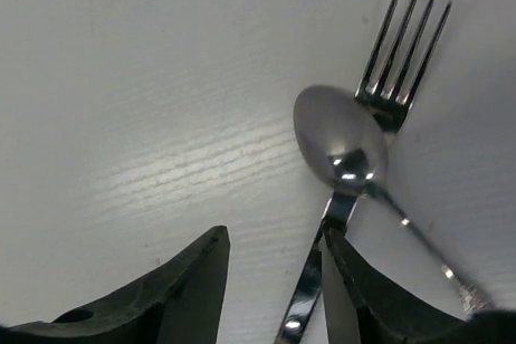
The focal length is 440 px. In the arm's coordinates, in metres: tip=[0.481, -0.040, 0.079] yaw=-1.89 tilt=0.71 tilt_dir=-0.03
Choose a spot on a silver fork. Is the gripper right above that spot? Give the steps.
Silver fork: pixel (388, 95)
Going straight down, the gripper lands at: (310, 196)
Offset right in the picture ~ 0.034 m
Offset up in the picture ~ 0.047 m
Picture right, in the arm's axes = (cos(yaw), sin(yaw)) = (cos(-1.89), sin(-1.89)) = (-0.314, -0.949)
Picture up, in the arm's axes = (-sin(yaw), cos(yaw)) = (0.949, -0.314)
Move = offset right * picture right + offset up * picture up = 0.034 * (-0.314, -0.949) + 0.047 * (0.949, -0.314) = (0.034, -0.047) m
Goal = tip + move = (0.481, -0.040) + (0.034, -0.047) = (0.515, -0.087) m
Distance to move = sqrt(0.034**2 + (-0.047)**2) = 0.058 m
Lined up (within 0.02 m)? 0.058 >= 0.02, so no
